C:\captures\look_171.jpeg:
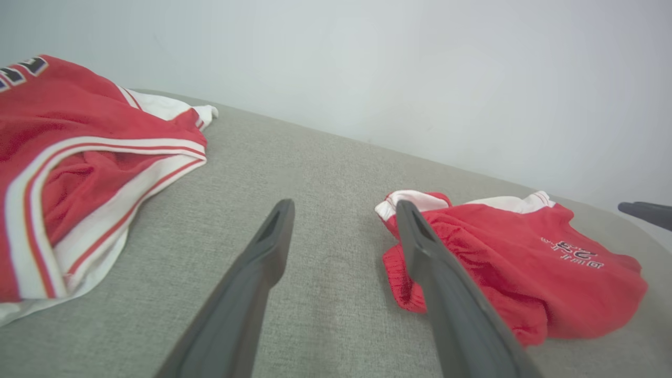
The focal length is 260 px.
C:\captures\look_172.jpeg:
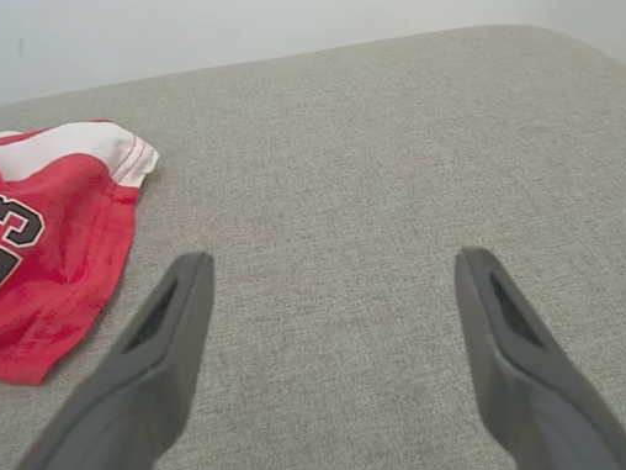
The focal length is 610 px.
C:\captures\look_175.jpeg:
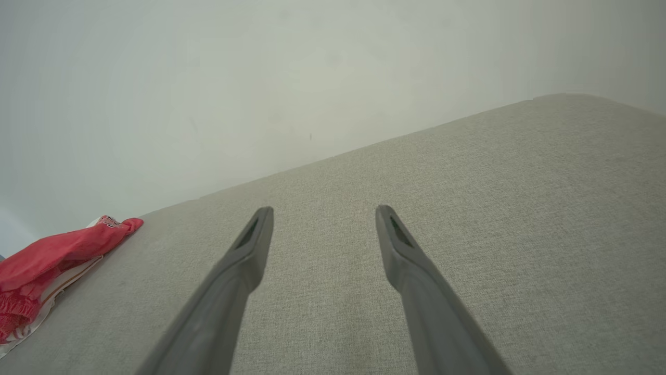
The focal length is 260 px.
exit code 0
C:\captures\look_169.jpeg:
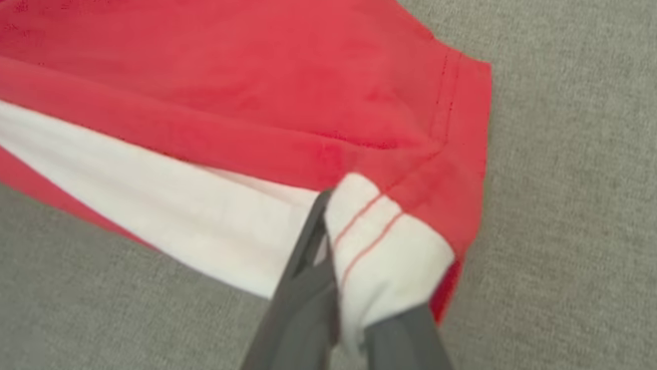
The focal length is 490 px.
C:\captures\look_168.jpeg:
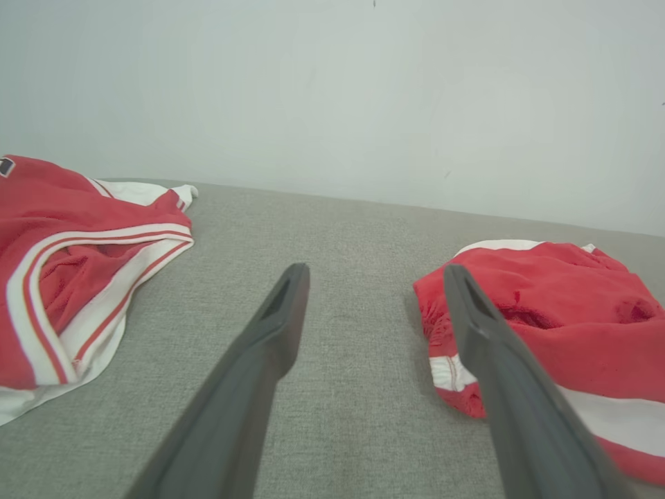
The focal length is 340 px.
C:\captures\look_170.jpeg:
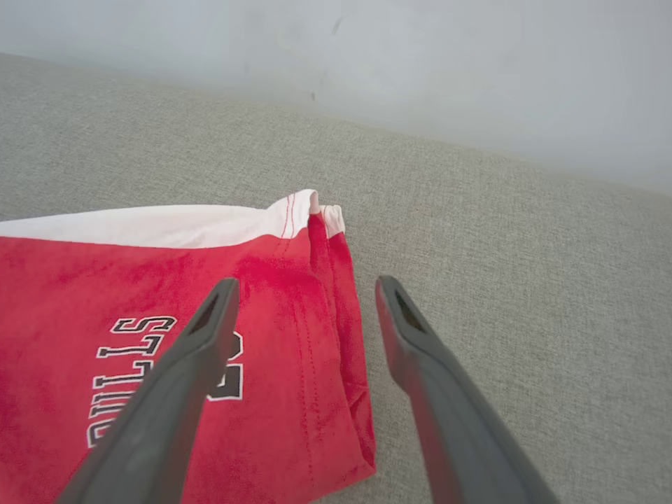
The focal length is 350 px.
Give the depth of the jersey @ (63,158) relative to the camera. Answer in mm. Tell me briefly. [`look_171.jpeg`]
Its depth is about 168 mm.
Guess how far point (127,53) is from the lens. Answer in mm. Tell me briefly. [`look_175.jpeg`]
Depth: 571 mm.
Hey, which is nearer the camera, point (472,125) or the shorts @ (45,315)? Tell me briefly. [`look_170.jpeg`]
That's the shorts @ (45,315).
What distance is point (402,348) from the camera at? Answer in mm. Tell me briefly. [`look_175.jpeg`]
It's 175 mm away.
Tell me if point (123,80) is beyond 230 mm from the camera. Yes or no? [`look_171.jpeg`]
Yes.
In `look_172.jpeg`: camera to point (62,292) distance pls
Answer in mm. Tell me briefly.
The camera is 244 mm from point (62,292).
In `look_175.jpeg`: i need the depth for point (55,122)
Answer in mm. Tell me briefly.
670 mm or so.
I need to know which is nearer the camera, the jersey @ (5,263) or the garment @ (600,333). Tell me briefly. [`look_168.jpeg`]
The garment is in front.
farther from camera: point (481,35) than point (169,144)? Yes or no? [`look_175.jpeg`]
No.
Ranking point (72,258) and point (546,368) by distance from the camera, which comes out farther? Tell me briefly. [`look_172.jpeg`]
My answer is point (72,258).
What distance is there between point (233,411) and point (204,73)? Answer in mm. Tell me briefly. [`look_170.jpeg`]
Straight line: 500 mm.
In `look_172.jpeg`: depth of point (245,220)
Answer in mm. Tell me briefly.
That's 296 mm.
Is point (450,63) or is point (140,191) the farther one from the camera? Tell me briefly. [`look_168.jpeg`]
It would be point (450,63).
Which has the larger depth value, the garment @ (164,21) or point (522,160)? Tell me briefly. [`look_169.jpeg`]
I think the garment @ (164,21).
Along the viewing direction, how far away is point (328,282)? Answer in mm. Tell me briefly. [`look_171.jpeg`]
I'd estimate 189 mm.
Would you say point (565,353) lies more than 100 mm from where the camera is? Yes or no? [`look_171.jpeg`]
Yes.
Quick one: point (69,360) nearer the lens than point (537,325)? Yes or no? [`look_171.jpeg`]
Yes.
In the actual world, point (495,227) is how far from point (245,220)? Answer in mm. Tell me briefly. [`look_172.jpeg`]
119 mm
